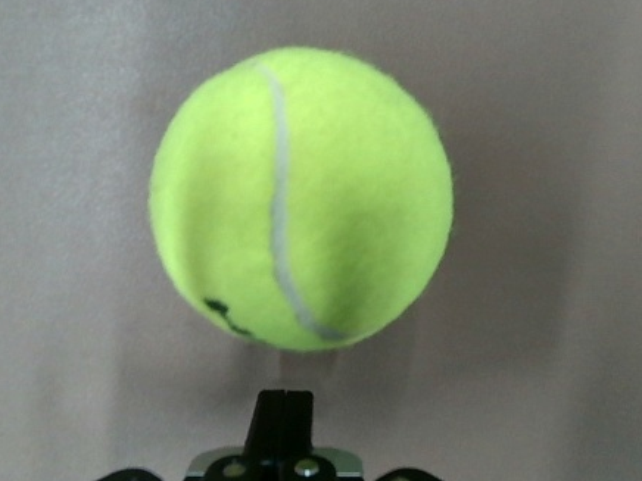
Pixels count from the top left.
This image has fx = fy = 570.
Q: Tell me if the yellow-green tennis ball would slide into a 0.03 m opening without touching the sides. Reply YES or NO.
A: NO
Q: Estimate depth: the yellow-green tennis ball. Report lengths in m. Digits only.
A: 0.108
